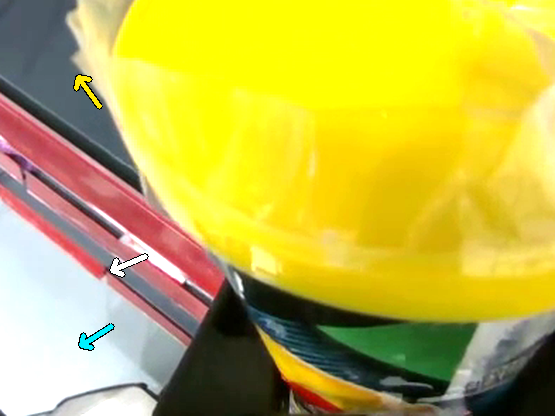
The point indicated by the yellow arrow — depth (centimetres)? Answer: 37 cm
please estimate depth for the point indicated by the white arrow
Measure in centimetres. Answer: 117 cm
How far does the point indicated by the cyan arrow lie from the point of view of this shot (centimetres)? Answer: 116 cm
